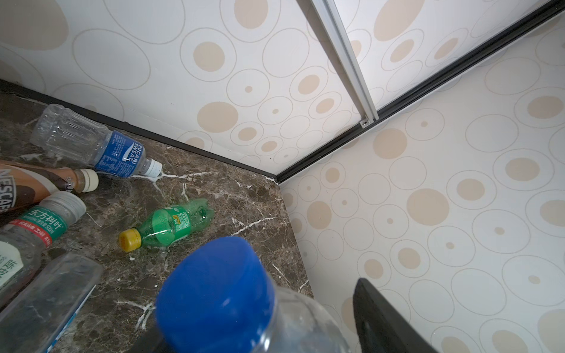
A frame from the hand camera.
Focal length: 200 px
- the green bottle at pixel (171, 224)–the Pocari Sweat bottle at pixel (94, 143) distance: 159 mm
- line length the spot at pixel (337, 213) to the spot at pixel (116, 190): 659 mm
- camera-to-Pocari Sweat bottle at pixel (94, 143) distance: 295 mm
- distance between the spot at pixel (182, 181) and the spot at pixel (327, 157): 555 mm
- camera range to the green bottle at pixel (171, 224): 334 mm
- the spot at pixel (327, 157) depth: 823 mm
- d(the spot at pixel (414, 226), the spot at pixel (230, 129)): 621 mm
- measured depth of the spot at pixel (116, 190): 342 mm
